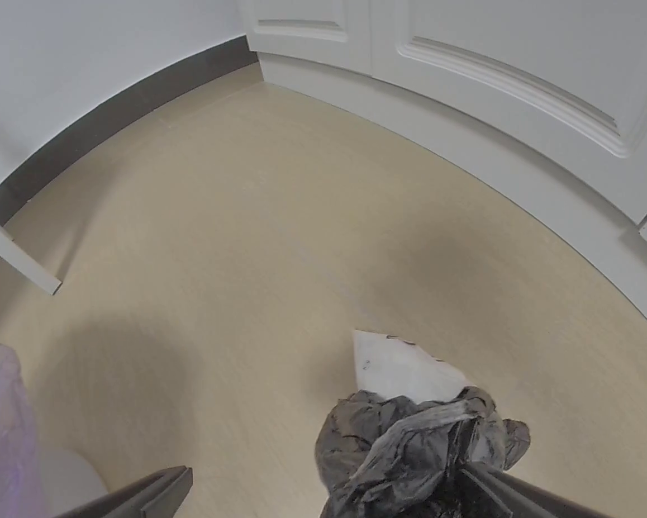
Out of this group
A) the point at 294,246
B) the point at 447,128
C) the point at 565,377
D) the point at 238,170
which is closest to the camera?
the point at 565,377

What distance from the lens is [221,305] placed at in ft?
0.97

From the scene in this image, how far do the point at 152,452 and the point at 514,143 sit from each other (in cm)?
50.6

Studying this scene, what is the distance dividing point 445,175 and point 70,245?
61.6 cm

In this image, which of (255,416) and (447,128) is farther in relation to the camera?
(447,128)

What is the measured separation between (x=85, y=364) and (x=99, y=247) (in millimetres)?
203

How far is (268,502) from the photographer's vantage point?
17.3 cm

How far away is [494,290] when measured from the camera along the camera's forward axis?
27.3cm

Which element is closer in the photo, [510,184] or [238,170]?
[510,184]

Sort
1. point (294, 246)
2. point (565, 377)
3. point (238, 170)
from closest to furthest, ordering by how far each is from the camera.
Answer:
point (565, 377) < point (294, 246) < point (238, 170)

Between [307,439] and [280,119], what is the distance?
1.782 feet

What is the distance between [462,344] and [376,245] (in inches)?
5.49

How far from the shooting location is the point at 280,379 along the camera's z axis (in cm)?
23.9

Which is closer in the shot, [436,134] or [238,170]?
[436,134]

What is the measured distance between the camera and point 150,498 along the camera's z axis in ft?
0.17

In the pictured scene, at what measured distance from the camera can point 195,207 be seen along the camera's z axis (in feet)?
1.34

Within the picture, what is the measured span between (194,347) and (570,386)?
0.37m

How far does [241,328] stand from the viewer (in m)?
0.28

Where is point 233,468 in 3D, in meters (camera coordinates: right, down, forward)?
(-0.077, 0.170, 0.192)

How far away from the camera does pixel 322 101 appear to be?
576mm

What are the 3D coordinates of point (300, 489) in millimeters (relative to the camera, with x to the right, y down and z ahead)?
(-18, 177, 179)

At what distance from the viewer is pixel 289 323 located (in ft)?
0.90

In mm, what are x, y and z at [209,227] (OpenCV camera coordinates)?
(-150, -46, 376)
